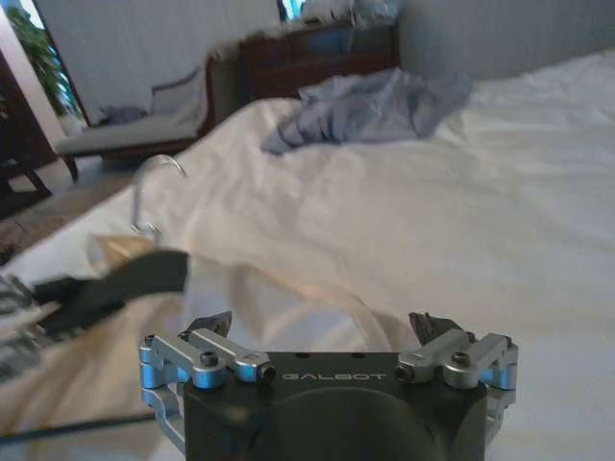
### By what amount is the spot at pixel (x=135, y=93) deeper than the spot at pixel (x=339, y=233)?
3.23 m.

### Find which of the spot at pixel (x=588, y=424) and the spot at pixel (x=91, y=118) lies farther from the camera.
The spot at pixel (x=91, y=118).

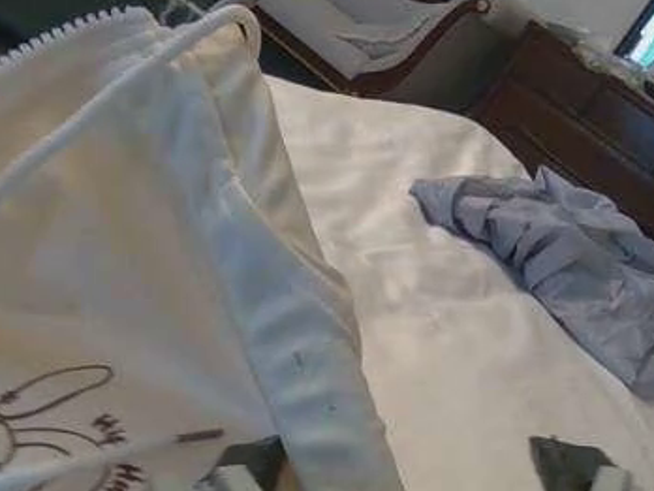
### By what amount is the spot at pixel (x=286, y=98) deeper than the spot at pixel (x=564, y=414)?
0.38 m.

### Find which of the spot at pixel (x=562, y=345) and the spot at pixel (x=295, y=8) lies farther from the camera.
The spot at pixel (x=295, y=8).

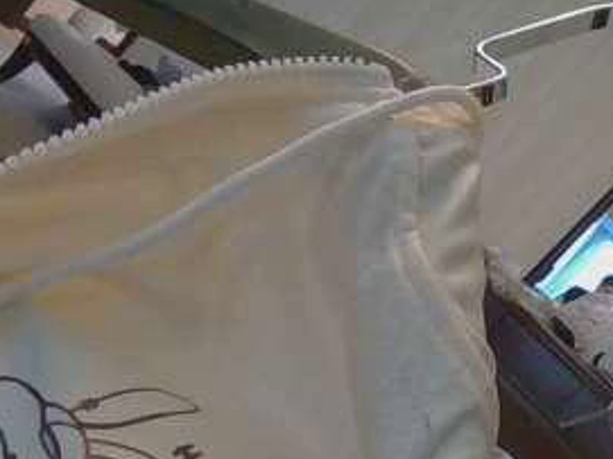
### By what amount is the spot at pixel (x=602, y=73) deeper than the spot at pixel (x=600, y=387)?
0.78 m.

